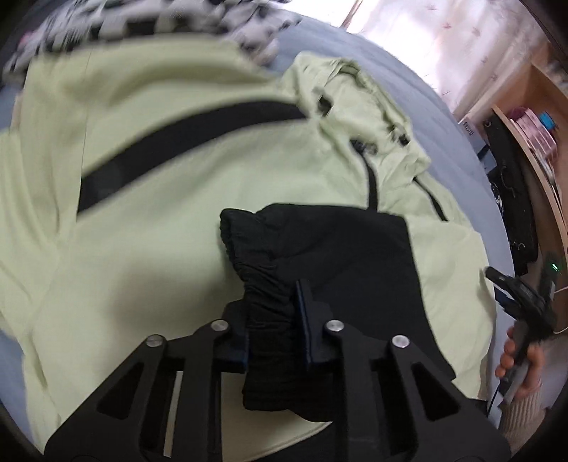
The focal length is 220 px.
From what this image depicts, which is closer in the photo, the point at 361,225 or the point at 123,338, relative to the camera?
the point at 123,338

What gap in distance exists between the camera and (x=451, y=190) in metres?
0.313

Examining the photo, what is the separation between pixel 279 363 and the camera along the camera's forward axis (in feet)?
0.300

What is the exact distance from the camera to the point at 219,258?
0.424 feet

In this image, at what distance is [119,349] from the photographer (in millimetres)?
83

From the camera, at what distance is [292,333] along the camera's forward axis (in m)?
0.097

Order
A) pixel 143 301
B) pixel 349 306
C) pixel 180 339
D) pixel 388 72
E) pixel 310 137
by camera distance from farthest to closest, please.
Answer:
pixel 388 72
pixel 310 137
pixel 349 306
pixel 143 301
pixel 180 339

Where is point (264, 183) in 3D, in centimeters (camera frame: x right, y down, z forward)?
(-1.3, -3.3, 17.0)

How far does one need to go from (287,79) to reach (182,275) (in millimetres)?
269

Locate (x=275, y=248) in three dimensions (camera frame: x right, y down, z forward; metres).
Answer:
(-0.003, 0.014, 0.131)

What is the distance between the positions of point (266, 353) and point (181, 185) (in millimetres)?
118

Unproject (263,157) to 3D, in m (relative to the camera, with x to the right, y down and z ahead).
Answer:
(-0.015, -0.057, 0.178)

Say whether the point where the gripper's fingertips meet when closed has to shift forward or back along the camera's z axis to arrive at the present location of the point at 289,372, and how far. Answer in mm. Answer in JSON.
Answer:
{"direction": "back", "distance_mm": 40}

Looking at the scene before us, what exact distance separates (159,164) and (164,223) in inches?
1.75

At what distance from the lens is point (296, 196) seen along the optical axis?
17.4cm

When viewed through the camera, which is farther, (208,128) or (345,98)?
(345,98)

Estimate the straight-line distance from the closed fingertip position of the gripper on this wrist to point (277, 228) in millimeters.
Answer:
34

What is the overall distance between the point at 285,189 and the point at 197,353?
137 mm

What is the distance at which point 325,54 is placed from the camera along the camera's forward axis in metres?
0.375

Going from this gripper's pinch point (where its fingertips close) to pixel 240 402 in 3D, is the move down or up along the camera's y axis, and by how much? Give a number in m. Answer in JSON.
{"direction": "down", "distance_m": 0.069}

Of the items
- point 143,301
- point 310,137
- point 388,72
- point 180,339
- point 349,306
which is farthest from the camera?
point 388,72

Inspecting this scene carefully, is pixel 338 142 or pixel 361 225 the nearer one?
pixel 361 225

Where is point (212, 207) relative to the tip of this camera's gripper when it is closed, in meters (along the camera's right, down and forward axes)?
(-0.046, -0.047, 0.012)

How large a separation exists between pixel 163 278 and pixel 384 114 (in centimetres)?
38.3

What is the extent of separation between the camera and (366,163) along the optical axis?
0.225 m

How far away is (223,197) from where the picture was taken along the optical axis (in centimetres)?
15.0

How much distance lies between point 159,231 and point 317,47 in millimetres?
528
